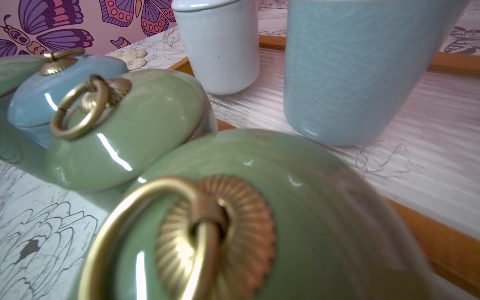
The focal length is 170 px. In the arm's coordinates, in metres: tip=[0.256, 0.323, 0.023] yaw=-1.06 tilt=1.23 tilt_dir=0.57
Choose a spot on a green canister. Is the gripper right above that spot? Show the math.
Green canister: pixel (317, 230)
Going straight down, the gripper lands at: (240, 250)
Offset right in the picture ≈ 0.031 m
Offset up in the picture ≈ -0.012 m, ignoring height (the point only appears above the landing spot because of the viewpoint)
Picture right, in the arm's axes = (cos(yaw), sin(yaw)) = (cos(-1.06), sin(-1.06)) = (0.489, -0.872)
Picture up, in the arm's axes = (-sin(yaw), cos(yaw)) = (0.872, 0.489)
Move = offset right × picture right + offset up × picture up = 0.031 × (0.489, -0.872) + (-0.012) × (0.872, 0.489) = (0.005, -0.033) m
Target = tip + move = (0.256, 0.323) + (0.005, -0.033) = (0.261, 0.290) m
Length of the move = √(0.005² + (-0.033)²) = 0.033 m
Lined up (within 0.02 m)? 0.033 ≥ 0.02, so no
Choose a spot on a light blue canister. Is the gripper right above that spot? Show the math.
Light blue canister: pixel (37, 97)
Going straight down, the gripper lands at: (240, 250)
Offset right in the picture ≈ -0.104 m
Offset up in the picture ≈ 0.055 m
Picture right, in the arm's axes = (cos(yaw), sin(yaw)) = (cos(-1.06), sin(-1.06)) = (0.489, -0.872)
Picture up, in the arm's axes = (-sin(yaw), cos(yaw)) = (0.872, 0.489)
Move = offset right × picture right + offset up × picture up = -0.104 × (0.489, -0.872) + 0.055 × (0.872, 0.489) = (-0.003, 0.118) m
Target = tip + move = (0.256, 0.323) + (-0.003, 0.118) = (0.253, 0.441) m
Length of the move = √((-0.003)² + 0.118²) = 0.118 m
Lined up (within 0.02 m)? 0.118 ≥ 0.02, so no
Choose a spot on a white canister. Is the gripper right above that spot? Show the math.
White canister: pixel (217, 24)
Going straight down, the gripper lands at: (240, 250)
Offset right in the picture ≈ -0.004 m
Offset up in the picture ≈ 0.128 m
Picture right, in the arm's axes = (cos(yaw), sin(yaw)) = (cos(-1.06), sin(-1.06)) = (0.489, -0.872)
Picture up, in the arm's axes = (-sin(yaw), cos(yaw)) = (0.872, 0.489)
Move = offset right × picture right + offset up × picture up = -0.004 × (0.489, -0.872) + 0.128 × (0.872, 0.489) = (0.110, 0.066) m
Target = tip + move = (0.256, 0.323) + (0.110, 0.066) = (0.366, 0.389) m
Length of the move = √(0.110² + 0.066²) = 0.128 m
Lined up (within 0.02 m)? 0.128 ≥ 0.02, so no
